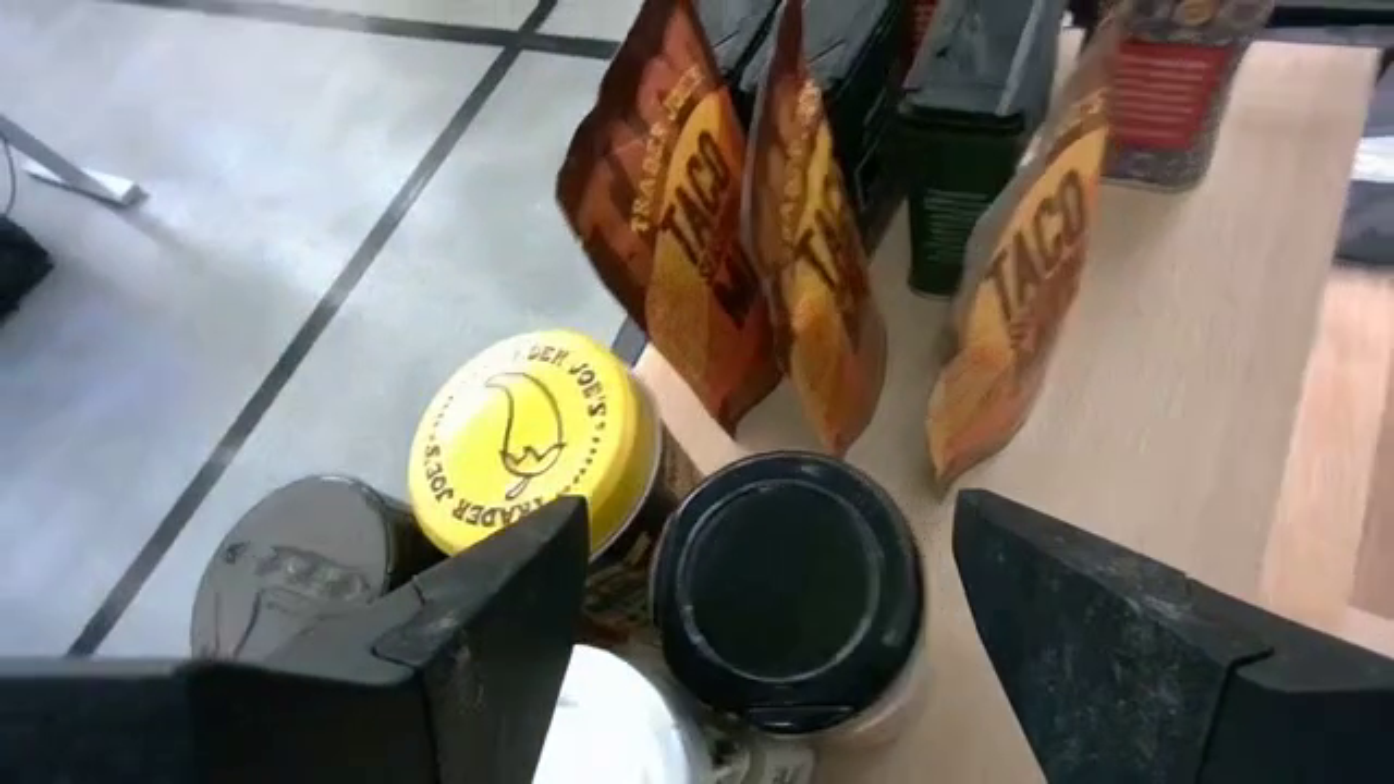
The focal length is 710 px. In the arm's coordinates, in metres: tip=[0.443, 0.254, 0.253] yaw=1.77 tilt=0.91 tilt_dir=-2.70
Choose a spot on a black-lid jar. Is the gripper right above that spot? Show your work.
Black-lid jar: pixel (785, 586)
Where the gripper would land: (776, 536)
Offset right in the picture ≈ 0.001 m
Offset up in the picture ≈ -0.008 m
Picture right, in the arm's axes = (cos(yaw), sin(yaw)) = (cos(1.77), sin(1.77)) = (-0.198, 0.980)
Picture up, in the arm's axes = (-sin(yaw), cos(yaw)) = (-0.980, -0.198)
Move = offset right × picture right + offset up × picture up = 0.001 × (-0.198, 0.980) + (-0.008) × (-0.980, -0.198) = (0.008, 0.003) m
Target = tip + move = (0.443, 0.254) + (0.008, 0.003) = (0.451, 0.257) m
Length of the move = √(0.008² + 0.003²) = 0.009 m
Lined up (within 0.02 m)? 0.009 < 0.02, so yes
